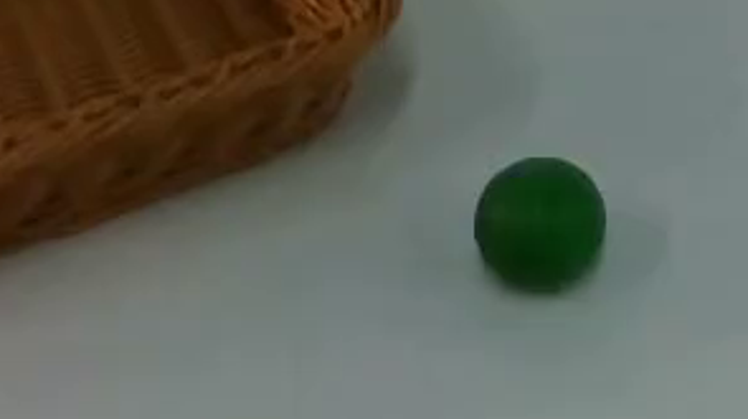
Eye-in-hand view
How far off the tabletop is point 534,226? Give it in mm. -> 34 mm
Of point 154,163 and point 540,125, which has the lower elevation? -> point 540,125
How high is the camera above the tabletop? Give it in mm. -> 388 mm
